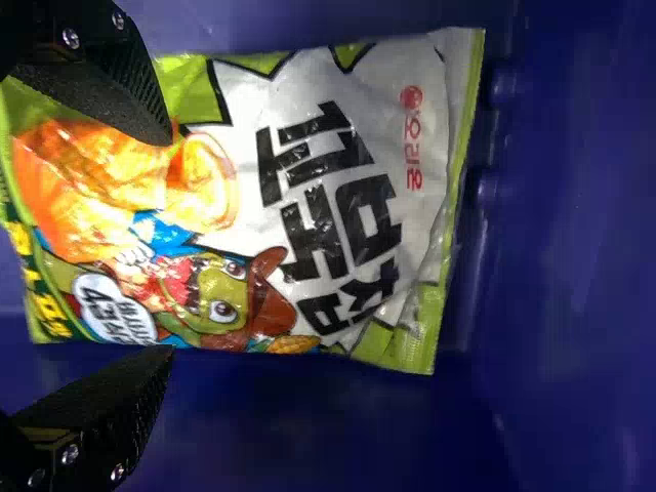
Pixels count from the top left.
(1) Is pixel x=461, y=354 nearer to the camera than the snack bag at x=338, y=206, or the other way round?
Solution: the snack bag at x=338, y=206
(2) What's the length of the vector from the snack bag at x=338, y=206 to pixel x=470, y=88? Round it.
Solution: 8 centimeters
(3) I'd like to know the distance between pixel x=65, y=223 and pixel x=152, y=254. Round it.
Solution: 4 centimeters
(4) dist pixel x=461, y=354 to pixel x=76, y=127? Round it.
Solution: 22 centimeters
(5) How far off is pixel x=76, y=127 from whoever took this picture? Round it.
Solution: 17 centimeters
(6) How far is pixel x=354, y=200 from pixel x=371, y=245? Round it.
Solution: 2 centimeters
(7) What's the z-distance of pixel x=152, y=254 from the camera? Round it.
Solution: 19 centimeters
